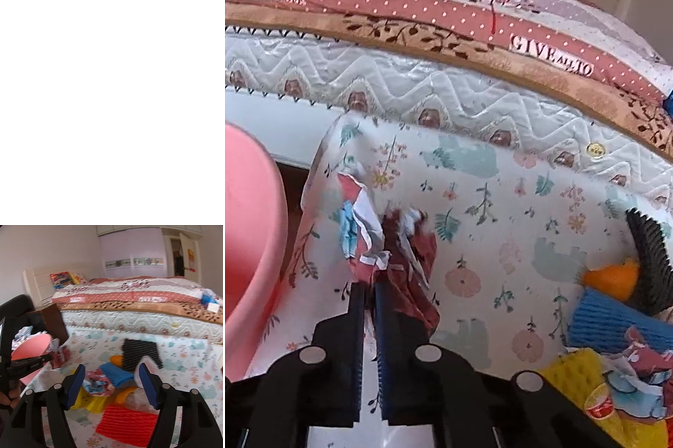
[INFO] the bed @ <425, 27> ↔ the floral cloth @ <478, 180> distance: 44 cm.
[INFO] camera range to the spot at <591, 384>: 13 cm.
[INFO] distance camera to the floral cloth @ <478, 180>: 27 cm.
[INFO] depth to the spot at <305, 23>: 50 cm.
[INFO] distance from camera to the bed @ <425, 27>: 54 cm.
